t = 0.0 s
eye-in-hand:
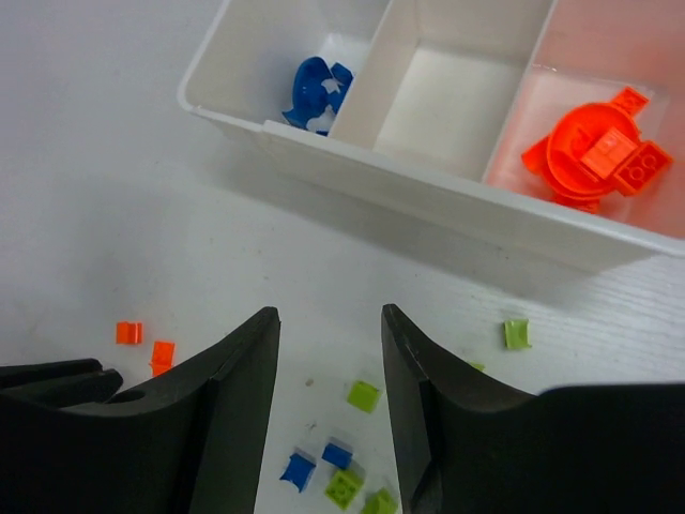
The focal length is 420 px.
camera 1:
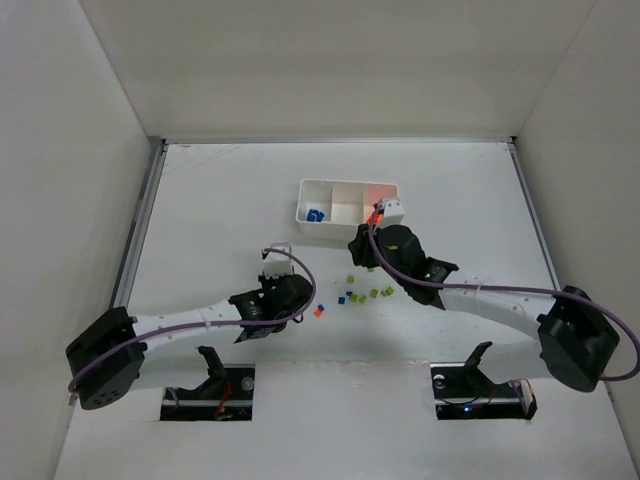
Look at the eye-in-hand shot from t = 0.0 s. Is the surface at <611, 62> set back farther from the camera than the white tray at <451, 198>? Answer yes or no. yes
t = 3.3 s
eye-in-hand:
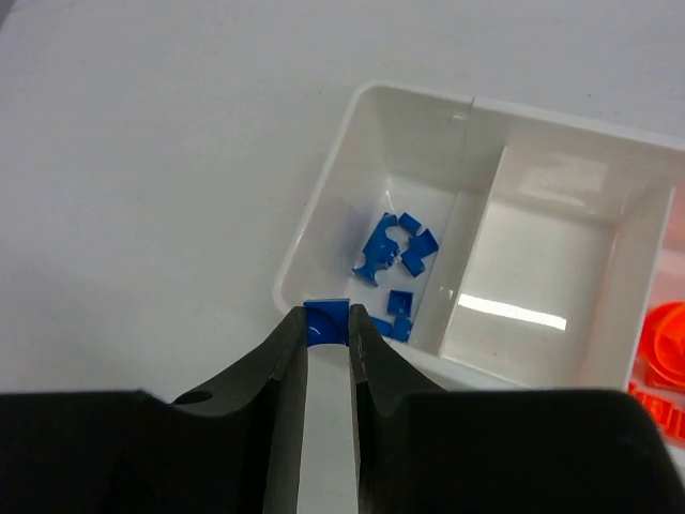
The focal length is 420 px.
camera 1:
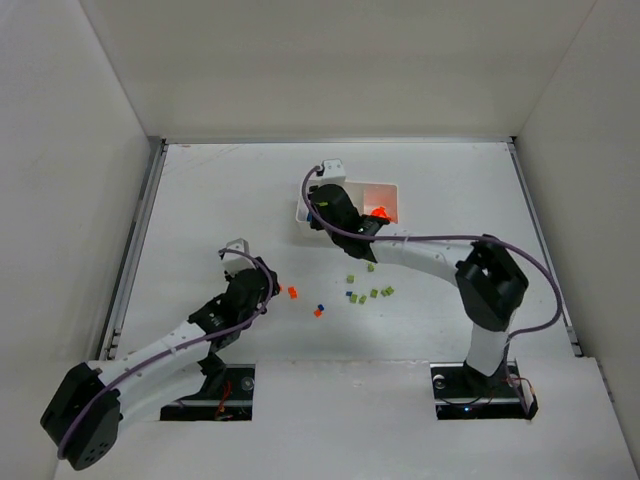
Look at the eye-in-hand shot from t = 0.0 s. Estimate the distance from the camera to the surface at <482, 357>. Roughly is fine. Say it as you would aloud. ten inches
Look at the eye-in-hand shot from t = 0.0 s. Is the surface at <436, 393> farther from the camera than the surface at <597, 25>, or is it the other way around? the surface at <597, 25>
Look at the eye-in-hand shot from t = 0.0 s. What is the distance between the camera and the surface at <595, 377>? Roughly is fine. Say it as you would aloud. nine inches
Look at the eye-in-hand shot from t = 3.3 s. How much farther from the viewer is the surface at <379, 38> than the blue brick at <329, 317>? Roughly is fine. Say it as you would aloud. eight inches
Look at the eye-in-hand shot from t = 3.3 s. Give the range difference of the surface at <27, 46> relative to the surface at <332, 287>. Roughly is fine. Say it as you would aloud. six inches
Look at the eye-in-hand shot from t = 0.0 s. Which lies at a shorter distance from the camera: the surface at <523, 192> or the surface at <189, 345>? the surface at <523, 192>
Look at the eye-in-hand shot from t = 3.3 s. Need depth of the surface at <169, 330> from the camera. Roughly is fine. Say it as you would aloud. thirteen inches
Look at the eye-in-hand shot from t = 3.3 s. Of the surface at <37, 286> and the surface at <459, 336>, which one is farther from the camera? the surface at <37, 286>
